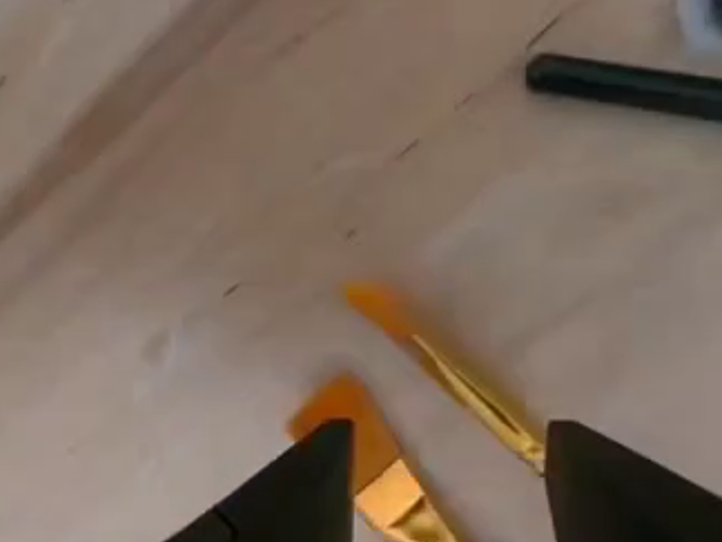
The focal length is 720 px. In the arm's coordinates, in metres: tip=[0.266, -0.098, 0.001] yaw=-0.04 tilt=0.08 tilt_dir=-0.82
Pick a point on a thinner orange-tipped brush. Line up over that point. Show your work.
Thinner orange-tipped brush: pixel (449, 380)
Where the gripper would land: (446, 420)
Error right in the image ≈ 0.000 m
Error up in the image ≈ 0.008 m
Image right, in the arm's axes = (cos(yaw), sin(yaw)) = (cos(-0.04), sin(-0.04)) = (0.999, -0.040)
Image up, in the arm's axes = (-sin(yaw), cos(yaw)) = (0.040, 0.999)
Move = error right × image right + error up × image up = 0.000 × (0.999, -0.040) + 0.008 × (0.040, 0.999) = (0.000, 0.008) m
Goal = tip + move = (0.266, -0.098) + (0.000, 0.008) = (0.266, -0.090) m
Distance to move = √(0.000² + 0.008²) = 0.008 m
Lined up before moving (within 0.02 m)? 0.008 < 0.02, so yes
